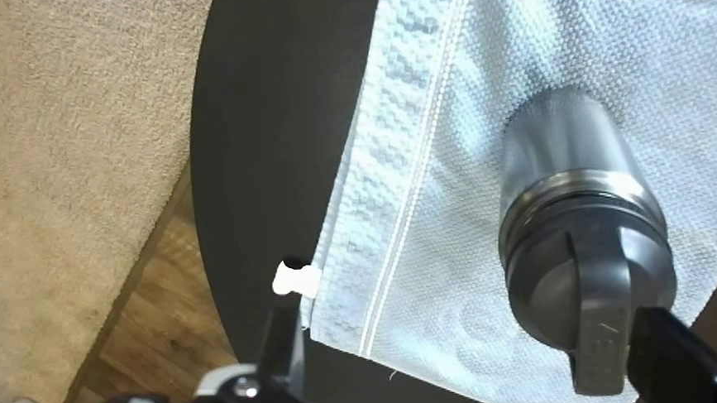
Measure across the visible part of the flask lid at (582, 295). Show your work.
Physical span: about 7.2 cm
Edge pixels: (534, 336), (660, 230)
Span in pixels = sqrt((660 - 534)^2 + (336 - 230)^2) = 165 px
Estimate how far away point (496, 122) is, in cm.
48.3
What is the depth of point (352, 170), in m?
0.543
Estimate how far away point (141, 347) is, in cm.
182.2
